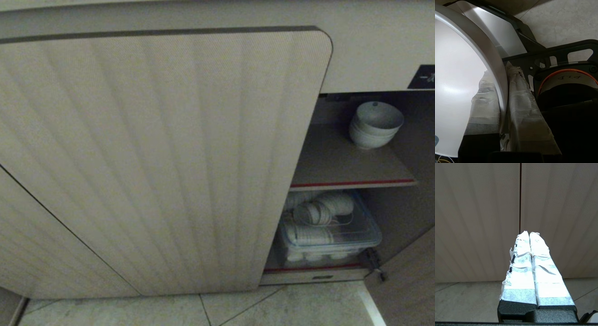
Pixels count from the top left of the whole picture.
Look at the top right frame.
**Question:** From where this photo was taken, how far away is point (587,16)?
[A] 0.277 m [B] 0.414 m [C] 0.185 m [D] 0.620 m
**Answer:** [D] 0.620 m

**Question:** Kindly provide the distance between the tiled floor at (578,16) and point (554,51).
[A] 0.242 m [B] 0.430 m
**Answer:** [B] 0.430 m

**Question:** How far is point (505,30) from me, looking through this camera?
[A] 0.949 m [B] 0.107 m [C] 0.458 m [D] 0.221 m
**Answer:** [C] 0.458 m

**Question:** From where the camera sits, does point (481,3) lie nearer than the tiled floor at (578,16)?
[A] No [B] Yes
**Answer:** [B] Yes

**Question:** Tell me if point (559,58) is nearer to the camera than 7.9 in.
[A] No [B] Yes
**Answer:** [A] No

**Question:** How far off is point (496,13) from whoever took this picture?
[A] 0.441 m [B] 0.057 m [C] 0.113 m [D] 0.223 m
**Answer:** [A] 0.441 m

